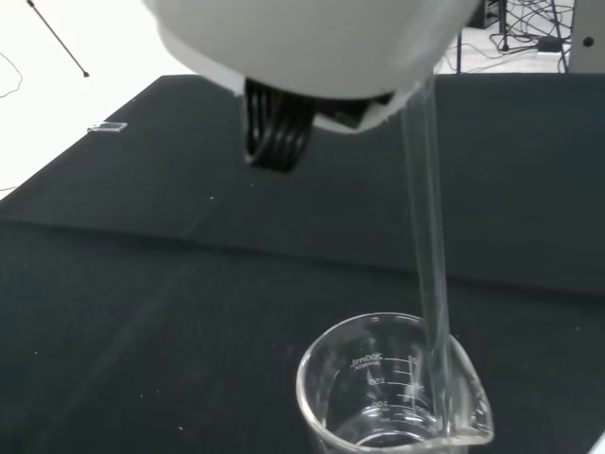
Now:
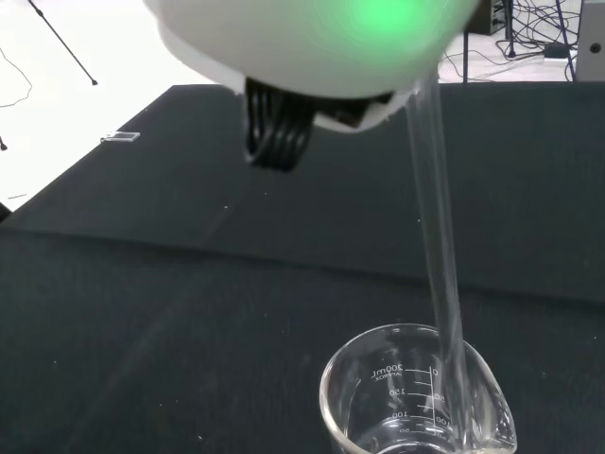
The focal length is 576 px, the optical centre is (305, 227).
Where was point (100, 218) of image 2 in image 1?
[85, 208]
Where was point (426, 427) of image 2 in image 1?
[406, 417]
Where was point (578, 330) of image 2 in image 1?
[561, 321]
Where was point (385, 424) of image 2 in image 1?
[364, 413]
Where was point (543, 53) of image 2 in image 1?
[536, 47]
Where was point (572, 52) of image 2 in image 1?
[565, 46]
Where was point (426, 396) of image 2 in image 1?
[406, 385]
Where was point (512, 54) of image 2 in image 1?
[506, 48]
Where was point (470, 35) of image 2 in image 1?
[464, 29]
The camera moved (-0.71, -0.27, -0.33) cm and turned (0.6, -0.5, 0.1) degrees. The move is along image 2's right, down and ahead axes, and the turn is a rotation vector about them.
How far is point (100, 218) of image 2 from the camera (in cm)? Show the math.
Same point in image 1: (85, 208)
Lens distortion: small
With the camera's turn undone = (85, 208) rotated by (-0.6, 0.5, -0.1) degrees = (91, 214)
Shift in x = 91 − 100 = -9 px, too small to triangulate
Depth ≈ 55.5 cm
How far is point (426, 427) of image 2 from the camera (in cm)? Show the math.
Same point in image 1: (406, 417)
Lens distortion: small
With the camera's turn undone = (406, 417) rotated by (-0.6, 0.5, -0.1) degrees = (412, 424)
Shift in x = 412 − 426 = -14 px
Pixels from centre = 412 − 305 = 107 px
Depth = (focal length × move right − pixels from centre × move ahead) / shift = (576 × (-0.71) − 107 × (-0.33)) / (-14) = (-408.96 − (-35.31)) / (-14) = -373.65 / (-14) = 26.7 cm
